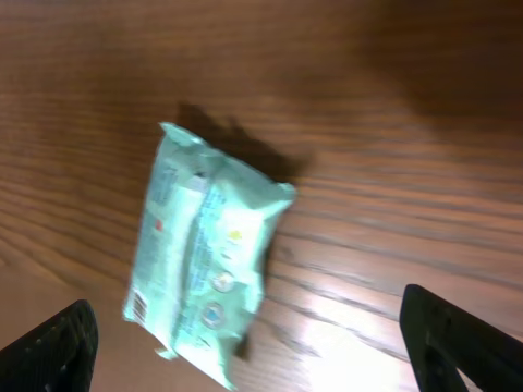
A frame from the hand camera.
closest to cam between the barcode located at x=138, y=303 and the teal packet?
=> The teal packet
How long is it, the teal packet?
=> 11.3 cm
How far is the teal packet located at x=216, y=205 to the barcode located at x=138, y=303?
=> 7.7 cm
